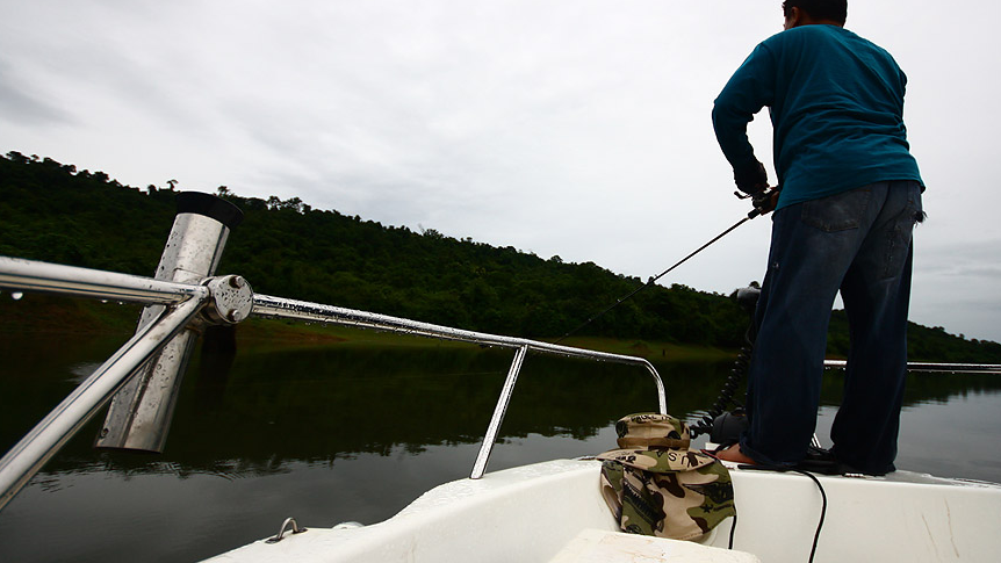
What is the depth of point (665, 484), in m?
1.21
